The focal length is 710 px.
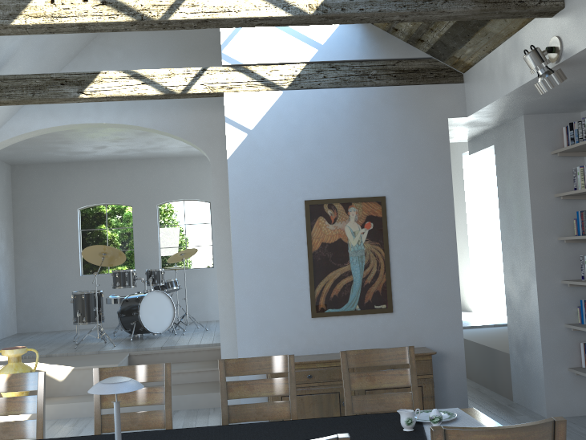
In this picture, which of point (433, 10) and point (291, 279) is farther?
point (291, 279)

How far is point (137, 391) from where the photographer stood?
4.26 metres

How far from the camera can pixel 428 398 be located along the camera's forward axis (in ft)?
19.8

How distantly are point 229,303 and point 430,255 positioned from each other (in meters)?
2.27

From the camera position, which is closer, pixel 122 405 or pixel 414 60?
pixel 122 405

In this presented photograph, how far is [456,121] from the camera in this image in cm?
675

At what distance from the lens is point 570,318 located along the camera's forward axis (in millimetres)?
6544

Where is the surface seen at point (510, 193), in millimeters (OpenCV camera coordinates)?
(2131, -264, 7015)

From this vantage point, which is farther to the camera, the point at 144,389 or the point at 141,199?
the point at 141,199

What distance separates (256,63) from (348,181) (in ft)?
4.42

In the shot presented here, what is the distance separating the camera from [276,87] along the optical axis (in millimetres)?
6423

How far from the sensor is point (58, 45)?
6956mm

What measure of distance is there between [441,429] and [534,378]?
4715 mm

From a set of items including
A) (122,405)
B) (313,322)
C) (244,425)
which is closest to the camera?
(244,425)

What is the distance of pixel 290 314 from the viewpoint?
20.7 ft

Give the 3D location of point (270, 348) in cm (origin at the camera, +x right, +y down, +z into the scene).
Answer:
(-20, 113, 628)

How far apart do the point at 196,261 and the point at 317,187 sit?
671 centimetres

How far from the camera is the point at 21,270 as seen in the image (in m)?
12.3

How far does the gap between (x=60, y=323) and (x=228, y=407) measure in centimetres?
894

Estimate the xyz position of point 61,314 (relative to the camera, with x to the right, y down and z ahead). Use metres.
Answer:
(-4.05, 1.65, 12.37)

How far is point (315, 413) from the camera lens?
19.5ft

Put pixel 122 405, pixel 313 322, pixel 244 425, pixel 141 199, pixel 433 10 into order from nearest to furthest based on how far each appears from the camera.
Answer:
pixel 244 425 → pixel 122 405 → pixel 433 10 → pixel 313 322 → pixel 141 199

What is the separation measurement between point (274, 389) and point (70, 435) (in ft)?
11.1
